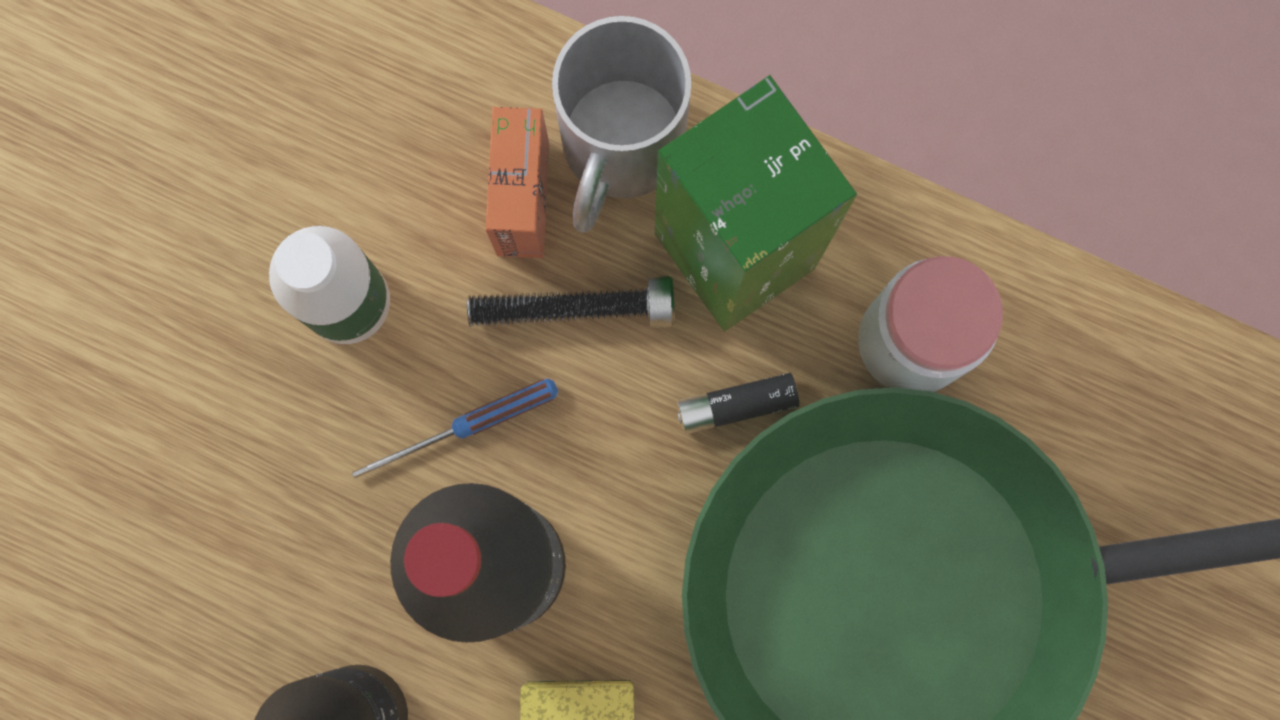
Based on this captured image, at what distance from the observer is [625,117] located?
39.60 inches

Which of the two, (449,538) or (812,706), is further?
(812,706)

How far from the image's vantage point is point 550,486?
980 millimetres

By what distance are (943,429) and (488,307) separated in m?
0.276

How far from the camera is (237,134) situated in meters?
1.009

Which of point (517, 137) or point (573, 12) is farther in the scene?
point (573, 12)

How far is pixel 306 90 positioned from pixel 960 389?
438 mm

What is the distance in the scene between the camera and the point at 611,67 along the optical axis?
38.59 inches

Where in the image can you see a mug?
(618,105)

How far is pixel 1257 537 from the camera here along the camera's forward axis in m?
0.917

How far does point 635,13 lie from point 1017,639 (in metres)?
0.997

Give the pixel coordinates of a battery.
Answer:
(738,403)

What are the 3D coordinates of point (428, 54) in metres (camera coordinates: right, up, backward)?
(-0.130, 0.188, -1.015)

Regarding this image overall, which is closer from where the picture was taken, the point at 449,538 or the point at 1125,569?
the point at 449,538

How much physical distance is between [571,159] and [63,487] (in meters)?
0.359

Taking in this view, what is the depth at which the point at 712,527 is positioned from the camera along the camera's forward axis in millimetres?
945

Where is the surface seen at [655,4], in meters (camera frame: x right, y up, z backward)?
(0.017, 0.383, -1.776)

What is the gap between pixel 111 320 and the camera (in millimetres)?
994

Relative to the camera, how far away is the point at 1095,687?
965 mm
